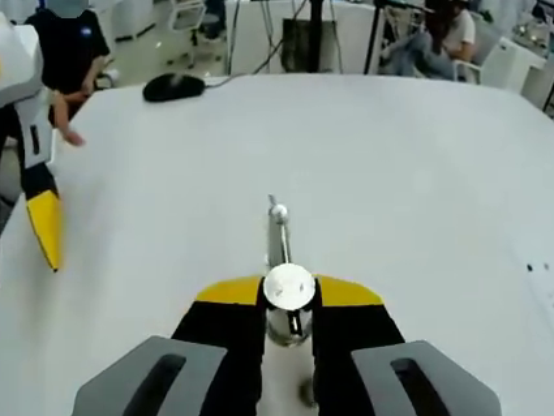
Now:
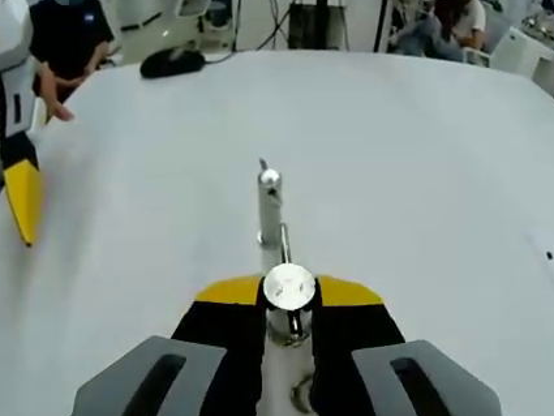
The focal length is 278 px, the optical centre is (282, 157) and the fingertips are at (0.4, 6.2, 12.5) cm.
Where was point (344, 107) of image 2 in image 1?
[339, 134]
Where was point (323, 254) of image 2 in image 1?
[324, 260]
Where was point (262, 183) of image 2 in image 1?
[271, 216]
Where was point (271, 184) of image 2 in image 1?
[280, 217]
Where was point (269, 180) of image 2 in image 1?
[277, 214]
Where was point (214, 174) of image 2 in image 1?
[220, 198]
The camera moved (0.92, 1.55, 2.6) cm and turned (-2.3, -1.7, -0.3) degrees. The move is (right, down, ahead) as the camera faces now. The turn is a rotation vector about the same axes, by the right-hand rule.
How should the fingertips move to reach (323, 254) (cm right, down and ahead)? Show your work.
Same point in image 1: (324, 260)
Lens distortion: small
With the camera's turn undone = (324, 260) rotated by (2.3, 1.7, 0.3) degrees = (331, 248)
Shift in x = 331 - 323 = 8 px, too small to triangulate
Depth ~ 18.3 cm
Right of the camera ~ 2.9 cm
Down from the camera ~ 6.8 cm
Offset = (right, down, depth) - fingertips = (2.9, 6.8, 18.3) - (0.4, 6.2, 12.5) = (2.5, 0.6, 5.8) cm
Would the fingertips close on that exact spot? no
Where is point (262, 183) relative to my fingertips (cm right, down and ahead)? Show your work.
Same point in image 1: (271, 216)
Lens distortion: too large to triangulate
Depth ~ 14.8 cm
Right of the camera = (x - centre x) * depth / focal length = (262 - 282) * 14.8 / 278 = -1.1 cm
Down from the camera = (y - centre y) * depth / focal length = (183 - 157) * 14.8 / 278 = 1.4 cm
Offset = (right, down, depth) - fingertips = (-1.1, 1.4, 14.8) - (0.4, 6.2, 12.5) = (-1.5, -4.8, 2.3) cm
Would the fingertips close on that exact spot? no
